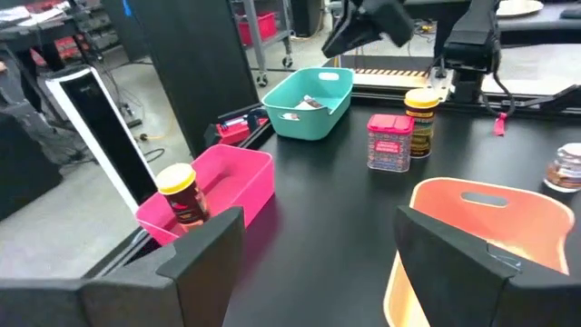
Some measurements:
Relative to the gripper, the red tub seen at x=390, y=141 is on the right.
Relative to my fingers, the orange tray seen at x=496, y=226 is on my right.
The remaining forward travel before the fingers are even with the red tub is 35 cm.
Along the gripper's pointing direction, the orange tray lies ahead of the fingertips by 20 cm.
